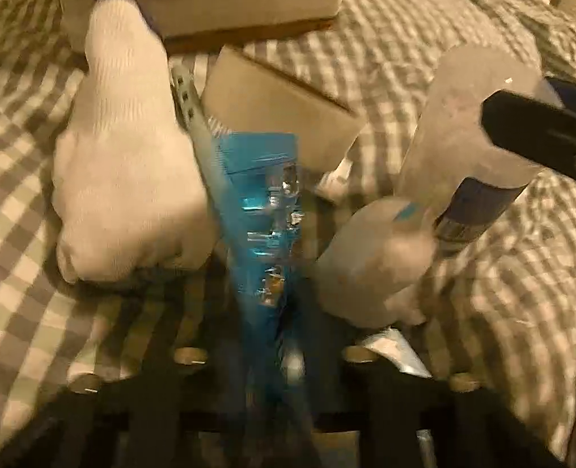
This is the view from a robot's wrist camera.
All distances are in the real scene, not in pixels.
How far is pixel <519, 70> to pixel <529, 325>? Tell me briefly.

About 12.1cm.

When you look at this picture and think about how far things are from the camera, which would you say is nearer, pixel <34, 101> or pixel <519, 70>? Tell me briefly.

Pixel <519, 70> is nearer the lens.

Work out how far pixel <445, 39> is from the camera's viewpoint. Tell me briefly.

That's 29.6cm.

Check whether the distance from the camera to pixel <529, 325> is below 21cm.

yes

